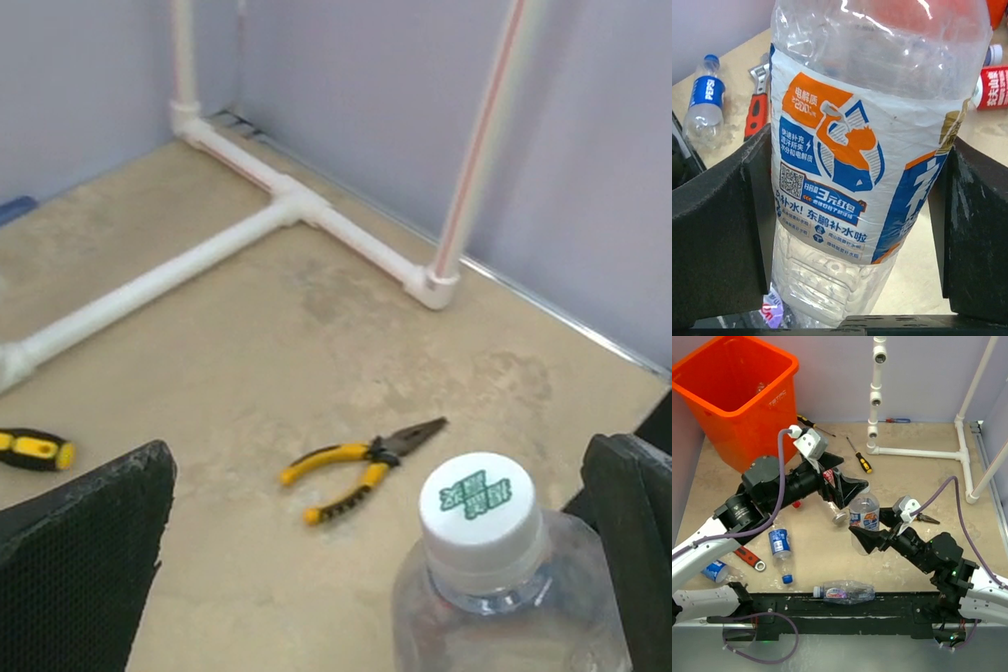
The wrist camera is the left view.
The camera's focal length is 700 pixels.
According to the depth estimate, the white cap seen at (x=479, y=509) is 16.9 cm from the camera.
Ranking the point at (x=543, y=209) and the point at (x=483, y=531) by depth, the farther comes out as the point at (x=543, y=209).
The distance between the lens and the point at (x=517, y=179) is 75.6 cm.
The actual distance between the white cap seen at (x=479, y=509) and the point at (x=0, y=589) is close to 11.3 cm.
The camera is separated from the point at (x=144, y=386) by 62.8 cm.
